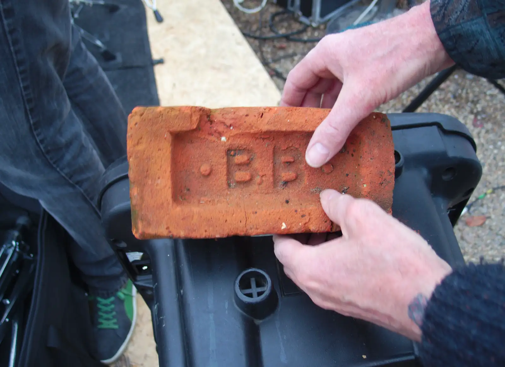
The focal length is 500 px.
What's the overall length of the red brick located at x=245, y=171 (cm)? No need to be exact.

22 centimetres

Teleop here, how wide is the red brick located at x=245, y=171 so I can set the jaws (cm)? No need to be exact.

11 centimetres

